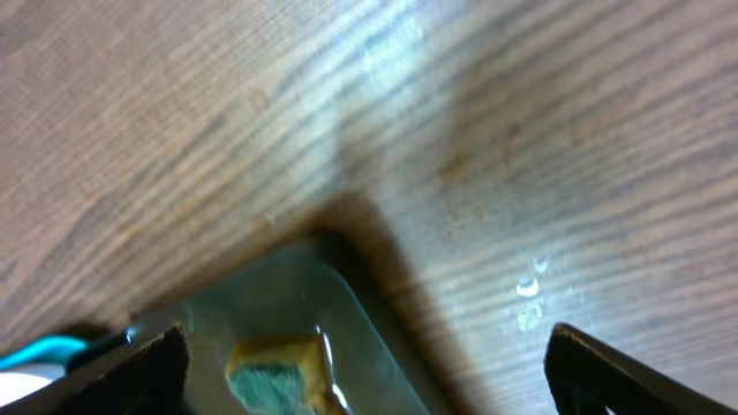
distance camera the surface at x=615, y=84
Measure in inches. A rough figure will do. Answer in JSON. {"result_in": 6}
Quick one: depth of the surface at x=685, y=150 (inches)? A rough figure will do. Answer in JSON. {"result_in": 6}
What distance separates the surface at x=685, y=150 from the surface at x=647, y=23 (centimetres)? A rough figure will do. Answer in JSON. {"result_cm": 5}
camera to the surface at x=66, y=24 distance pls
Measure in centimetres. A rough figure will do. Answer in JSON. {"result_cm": 18}
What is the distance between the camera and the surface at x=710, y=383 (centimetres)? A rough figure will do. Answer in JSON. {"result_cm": 19}
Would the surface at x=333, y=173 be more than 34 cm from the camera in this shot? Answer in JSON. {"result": false}
